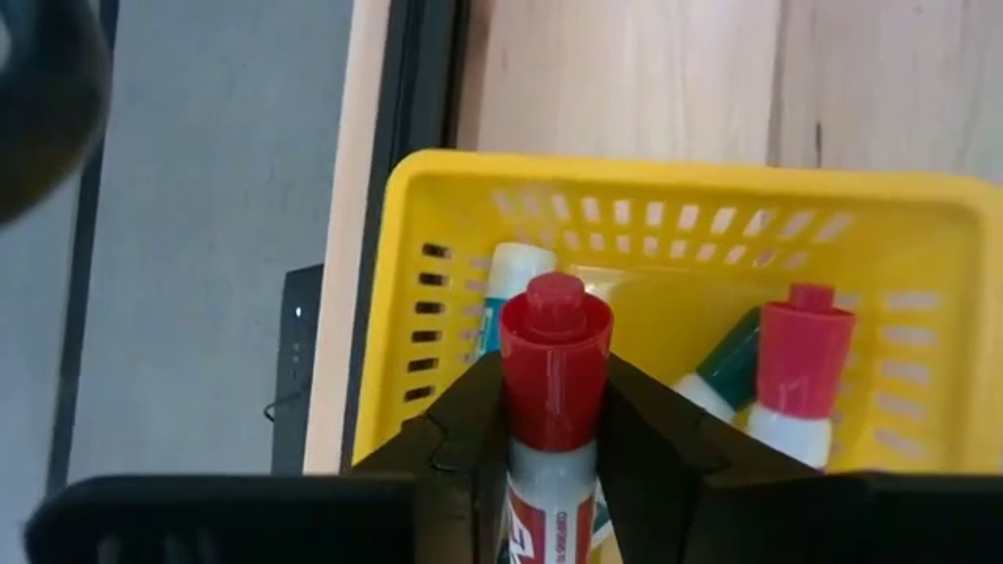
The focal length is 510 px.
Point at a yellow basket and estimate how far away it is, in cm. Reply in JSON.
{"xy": [687, 240], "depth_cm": 12.3}
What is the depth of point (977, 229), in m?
0.084
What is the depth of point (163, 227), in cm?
130.6
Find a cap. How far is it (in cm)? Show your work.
Position in the image: (806, 329)
Edge pixels: (788, 413), (814, 286)
Apparent span = sqrt((814 - 788)^2 + (413 - 286)^2) = 130 px
Physical span ≈ 2.8 cm
Depth = focal length * physical span / apparent span = 510 * 2.8 / 130 = 11.0 cm
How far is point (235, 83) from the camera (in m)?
1.264
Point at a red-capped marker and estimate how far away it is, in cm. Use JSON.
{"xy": [555, 318], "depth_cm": 7.7}
